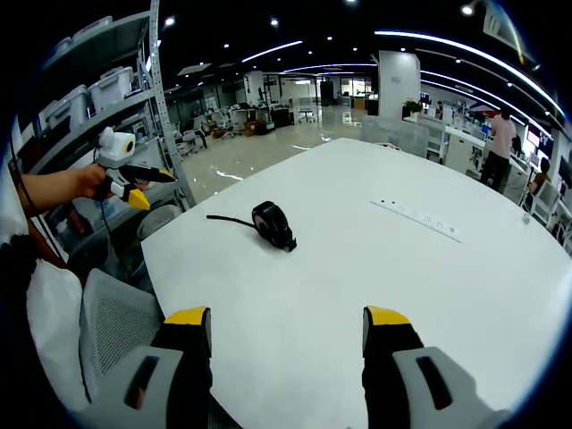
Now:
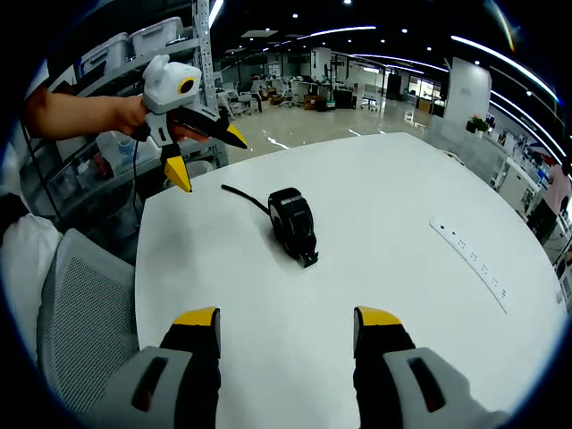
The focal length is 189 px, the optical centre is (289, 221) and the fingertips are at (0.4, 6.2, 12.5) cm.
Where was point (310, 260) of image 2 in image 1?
[291, 245]
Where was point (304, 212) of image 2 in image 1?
[279, 213]
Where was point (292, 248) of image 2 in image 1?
[278, 240]
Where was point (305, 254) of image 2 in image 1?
[287, 242]
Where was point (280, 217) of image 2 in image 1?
[264, 221]
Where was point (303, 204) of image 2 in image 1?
[277, 208]
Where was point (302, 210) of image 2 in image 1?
[278, 212]
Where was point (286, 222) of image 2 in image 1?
[270, 223]
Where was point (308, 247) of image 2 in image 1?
[288, 237]
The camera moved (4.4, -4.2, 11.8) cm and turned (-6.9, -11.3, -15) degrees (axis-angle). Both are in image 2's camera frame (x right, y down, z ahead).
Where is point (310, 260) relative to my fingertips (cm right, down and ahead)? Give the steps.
Match in image 1: (291, 245)
Lens distortion: small
With the camera's turn undone = (291, 245) rotated by (6.9, 11.3, 15) degrees = (325, 227)
Disparity in y = 227 - 260 = -33 px
Pixels from centre = 227 - 221 = 6 px
Depth = (focal length * move down - pixels from centre * move ahead) / disparity = (189 * (-4.2) - 6 * 11.8) / (-33) = (-793.8 - 70.8) / (-33) = -864.6 / (-33) = 26.2 cm
Right of the camera = (x - centre x) * depth / focal length = (310 - 289) * 26.2 / 189 = 2.9 cm
Down from the camera = (y - centre y) * depth / focal length = (260 - 221) * 26.2 / 189 = 5.4 cm
From the fingertips = (right, down, depth) - fingertips = (2.9, 5.4, 26.2) - (0.4, 6.2, 12.5) = (2.5, -0.8, 13.7) cm
Would closing now pinch that exact spot? no
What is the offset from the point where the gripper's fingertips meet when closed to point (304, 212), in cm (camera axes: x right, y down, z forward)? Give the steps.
Match in image 1: (279, 213)
Lens distortion: small
With the camera's turn undone = (279, 213) rotated by (6.9, 11.3, 15) degrees = (322, 193)
Disparity in y = 193 - 212 = -19 px
Pixels from centre = 193 - 221 = -28 px
Depth = (focal length * move down - pixels from centre * move ahead) / disparity = (189 * (-4.2) - (-28) * 11.8) / (-19) = (-793.8 - (-330.4)) / (-19) = -463.4 / (-19) = 24.4 cm
Right of the camera = (x - centre x) * depth / focal length = (304 - 289) * 24.4 / 189 = 1.9 cm
Down from the camera = (y - centre y) * depth / focal length = (212 - 221) * 24.4 / 189 = -1.2 cm
From the fingertips = (right, down, depth) - fingertips = (1.9, -1.2, 24.4) - (0.4, 6.2, 12.5) = (1.5, -7.4, 11.9) cm
Would closing now pinch that exact spot? no
